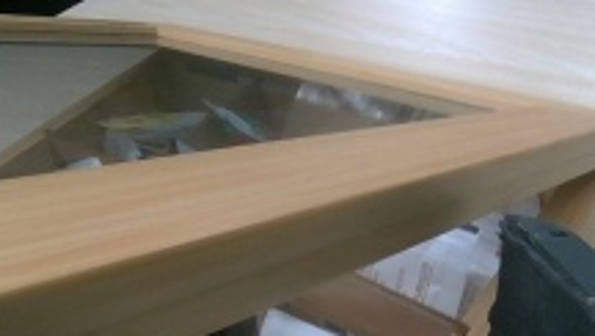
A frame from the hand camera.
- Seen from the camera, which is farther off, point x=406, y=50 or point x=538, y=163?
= point x=406, y=50
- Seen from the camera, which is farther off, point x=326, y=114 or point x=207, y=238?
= point x=326, y=114
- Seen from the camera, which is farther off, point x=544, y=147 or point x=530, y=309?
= point x=544, y=147
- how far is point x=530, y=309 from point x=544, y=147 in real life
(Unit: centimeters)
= 5.7
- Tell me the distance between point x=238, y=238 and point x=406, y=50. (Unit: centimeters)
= 36.4
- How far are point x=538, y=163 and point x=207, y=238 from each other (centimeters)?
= 9.2
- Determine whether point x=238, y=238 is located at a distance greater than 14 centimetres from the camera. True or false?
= False
